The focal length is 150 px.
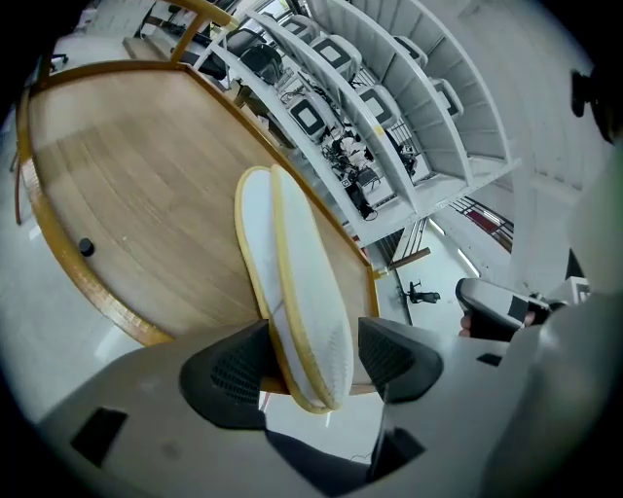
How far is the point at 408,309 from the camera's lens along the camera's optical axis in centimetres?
368.6

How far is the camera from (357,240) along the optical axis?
1070 millimetres

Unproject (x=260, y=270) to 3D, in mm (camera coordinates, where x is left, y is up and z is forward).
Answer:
(45, -19, 118)

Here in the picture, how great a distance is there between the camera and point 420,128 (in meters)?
0.84

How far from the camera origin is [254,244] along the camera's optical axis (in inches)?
4.89

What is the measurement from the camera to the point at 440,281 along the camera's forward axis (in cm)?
359.5

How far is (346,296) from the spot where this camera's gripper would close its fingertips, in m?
0.14

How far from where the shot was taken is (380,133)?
637 mm

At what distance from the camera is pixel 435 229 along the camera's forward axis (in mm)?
4707

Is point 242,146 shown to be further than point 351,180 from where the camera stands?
No

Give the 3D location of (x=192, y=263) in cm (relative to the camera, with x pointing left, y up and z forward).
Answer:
(8.6, -1.1, 8.6)

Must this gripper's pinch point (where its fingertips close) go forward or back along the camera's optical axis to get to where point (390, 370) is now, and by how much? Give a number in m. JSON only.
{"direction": "back", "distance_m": 0.054}

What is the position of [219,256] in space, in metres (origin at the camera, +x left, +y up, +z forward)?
(0.075, -0.006, 0.105)

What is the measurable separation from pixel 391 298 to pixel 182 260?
402.9 cm

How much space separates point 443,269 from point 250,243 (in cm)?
549.9

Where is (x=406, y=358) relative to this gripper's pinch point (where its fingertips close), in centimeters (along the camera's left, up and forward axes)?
(-3.1, 0.7, -6.2)

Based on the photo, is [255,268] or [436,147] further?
[436,147]

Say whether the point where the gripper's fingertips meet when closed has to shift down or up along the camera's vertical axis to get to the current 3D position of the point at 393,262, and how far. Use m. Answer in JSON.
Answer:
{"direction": "down", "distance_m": 0.352}

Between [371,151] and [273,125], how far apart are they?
0.84 m

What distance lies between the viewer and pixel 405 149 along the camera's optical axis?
33.12 inches

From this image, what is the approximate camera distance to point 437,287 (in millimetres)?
3548

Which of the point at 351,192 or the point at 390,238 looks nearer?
the point at 351,192

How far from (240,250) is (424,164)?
168.0 cm

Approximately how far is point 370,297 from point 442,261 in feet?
17.75

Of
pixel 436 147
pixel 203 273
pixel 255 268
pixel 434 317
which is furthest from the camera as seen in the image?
pixel 434 317

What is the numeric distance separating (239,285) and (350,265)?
237 mm

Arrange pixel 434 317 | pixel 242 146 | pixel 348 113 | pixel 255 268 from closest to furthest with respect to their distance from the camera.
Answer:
1. pixel 255 268
2. pixel 242 146
3. pixel 348 113
4. pixel 434 317
